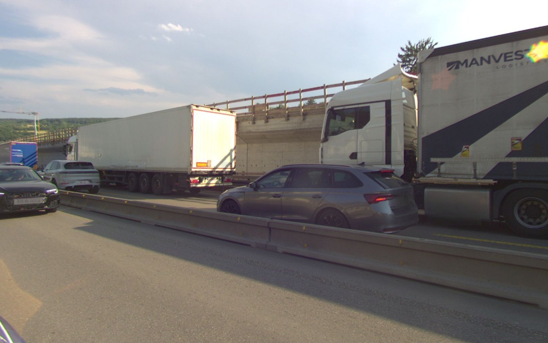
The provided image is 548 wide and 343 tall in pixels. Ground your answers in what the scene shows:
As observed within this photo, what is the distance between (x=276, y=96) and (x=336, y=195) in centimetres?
1472

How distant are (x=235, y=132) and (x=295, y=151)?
18.6 feet

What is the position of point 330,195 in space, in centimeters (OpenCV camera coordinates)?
(99, 42, 600)

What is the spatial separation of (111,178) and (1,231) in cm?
1307

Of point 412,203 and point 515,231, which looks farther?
point 515,231

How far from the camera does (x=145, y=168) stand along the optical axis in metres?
16.8

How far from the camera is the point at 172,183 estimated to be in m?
16.0

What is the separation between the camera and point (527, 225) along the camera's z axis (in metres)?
8.05

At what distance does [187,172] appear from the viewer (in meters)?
14.6

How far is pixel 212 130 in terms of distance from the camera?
14828 mm

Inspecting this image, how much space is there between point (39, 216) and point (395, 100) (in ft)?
34.2

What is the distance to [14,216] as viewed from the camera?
10005 mm

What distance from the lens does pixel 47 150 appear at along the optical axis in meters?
52.0

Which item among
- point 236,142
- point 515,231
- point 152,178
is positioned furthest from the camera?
point 152,178

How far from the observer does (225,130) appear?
50.4 ft

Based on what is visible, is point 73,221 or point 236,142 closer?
point 73,221

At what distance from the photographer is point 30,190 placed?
34.7 ft

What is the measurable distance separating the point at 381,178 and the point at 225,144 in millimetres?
10564

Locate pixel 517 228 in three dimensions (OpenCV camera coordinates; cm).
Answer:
(554, 126, 780)

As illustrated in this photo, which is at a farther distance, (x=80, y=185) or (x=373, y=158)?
(x=80, y=185)

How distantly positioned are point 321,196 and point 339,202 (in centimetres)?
38

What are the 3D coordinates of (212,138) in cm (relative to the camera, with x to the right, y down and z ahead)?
(-268, -140, 1478)

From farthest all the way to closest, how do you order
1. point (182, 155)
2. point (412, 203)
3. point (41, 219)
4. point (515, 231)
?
point (182, 155) > point (41, 219) > point (515, 231) > point (412, 203)
